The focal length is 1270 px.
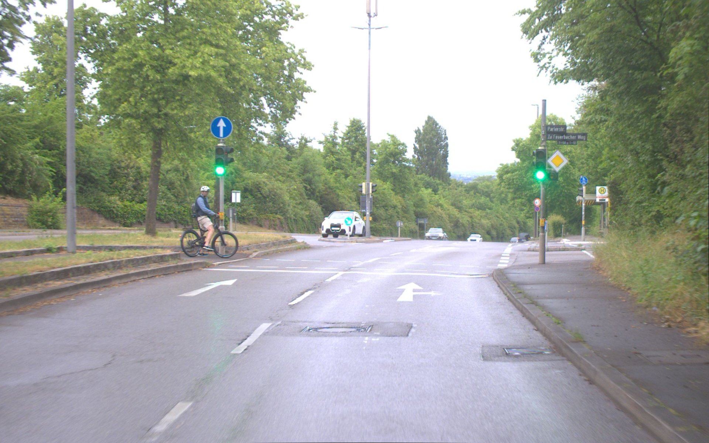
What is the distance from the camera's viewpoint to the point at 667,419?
8120 mm

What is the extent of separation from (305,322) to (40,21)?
499 cm

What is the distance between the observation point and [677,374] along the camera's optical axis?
997 cm

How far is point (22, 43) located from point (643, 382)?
353 inches

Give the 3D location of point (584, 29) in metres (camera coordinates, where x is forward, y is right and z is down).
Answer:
(22.87, 4.21, -3.36)

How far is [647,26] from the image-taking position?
81.2 ft

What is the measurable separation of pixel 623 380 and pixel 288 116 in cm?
3308

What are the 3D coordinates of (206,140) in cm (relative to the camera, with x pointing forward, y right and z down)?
(4197, -484, -253)

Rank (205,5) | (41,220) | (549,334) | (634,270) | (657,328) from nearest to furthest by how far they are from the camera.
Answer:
(657,328) → (549,334) → (634,270) → (205,5) → (41,220)

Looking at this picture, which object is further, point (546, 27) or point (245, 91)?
point (245, 91)

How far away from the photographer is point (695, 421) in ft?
26.0

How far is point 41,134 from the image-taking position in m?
61.2

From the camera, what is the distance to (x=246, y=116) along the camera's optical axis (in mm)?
36624

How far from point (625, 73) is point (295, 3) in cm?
2070

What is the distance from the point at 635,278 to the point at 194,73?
1690 cm

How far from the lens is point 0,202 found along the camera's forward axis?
5890cm

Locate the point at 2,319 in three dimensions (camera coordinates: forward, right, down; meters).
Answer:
(15.30, -4.23, 1.23)

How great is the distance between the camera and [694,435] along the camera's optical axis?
24.1 ft

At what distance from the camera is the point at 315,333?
14240 mm

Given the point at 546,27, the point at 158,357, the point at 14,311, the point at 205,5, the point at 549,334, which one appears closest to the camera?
the point at 158,357

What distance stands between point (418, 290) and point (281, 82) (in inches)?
841

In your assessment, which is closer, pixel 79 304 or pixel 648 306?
pixel 648 306

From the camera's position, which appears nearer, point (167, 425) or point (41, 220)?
point (167, 425)
